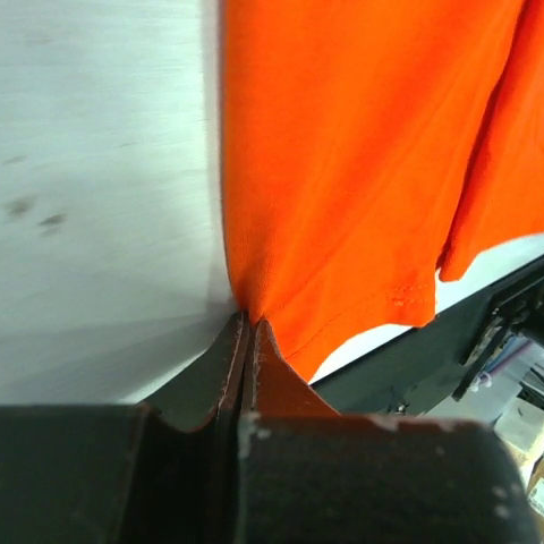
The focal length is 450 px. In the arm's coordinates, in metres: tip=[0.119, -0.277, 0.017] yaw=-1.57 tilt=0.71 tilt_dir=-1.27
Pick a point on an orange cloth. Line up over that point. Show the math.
Orange cloth: pixel (401, 135)
Spot straight below the gripper: (243, 322)
Gap right in the image ≈ 0.062 m
Gap up in the image ≈ 0.051 m
Image right, in the arm's axes = (cos(yaw), sin(yaw)) = (cos(-1.57), sin(-1.57)) = (0.001, -1.000)
Image up, in the arm's axes = (-sin(yaw), cos(yaw)) = (1.000, 0.001)
Move = gap right · image right + gap up · image up = 0.062 · (0.001, -1.000) + 0.051 · (1.000, 0.001) = (0.051, -0.062) m
New position = tip + move = (0.119, -0.277) + (0.051, -0.062) = (0.170, -0.339) m
Distance to move = √(0.051² + (-0.062)²) = 0.080 m
Lined up before moving (within 0.02 m)? 0.080 ≥ 0.02, so no
